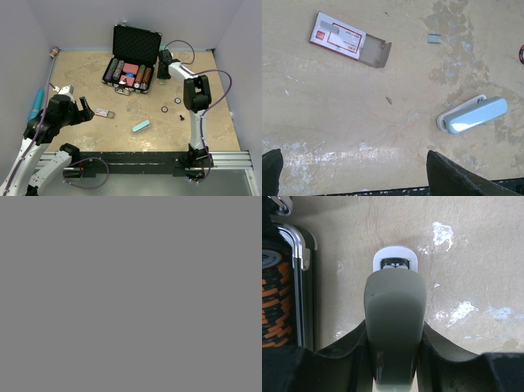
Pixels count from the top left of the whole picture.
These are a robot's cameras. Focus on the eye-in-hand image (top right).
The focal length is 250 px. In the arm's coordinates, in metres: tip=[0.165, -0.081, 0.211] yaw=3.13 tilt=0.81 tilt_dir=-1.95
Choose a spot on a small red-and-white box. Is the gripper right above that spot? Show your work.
Small red-and-white box: at (341, 37)
Where the gripper would land: (307, 117)
Error right in the image ≈ 0.044 m
Error up in the image ≈ 0.106 m
Image right, in the arm's axes = (cos(yaw), sin(yaw)) = (cos(3.13), sin(3.13)) = (-1.000, 0.012)
Image up, in the arm's axes = (-sin(yaw), cos(yaw)) = (-0.012, -1.000)
Move = error right × image right + error up × image up = 0.044 × (-1.000, 0.012) + 0.106 × (-0.012, -1.000) = (-0.045, -0.105) m
Goal = tip + move = (0.165, -0.081) + (-0.045, -0.105) = (0.120, -0.186) m
Distance to move = √((-0.045)² + (-0.105)²) = 0.114 m
Lined up (within 0.02 m)? 0.114 ≥ 0.02, so no
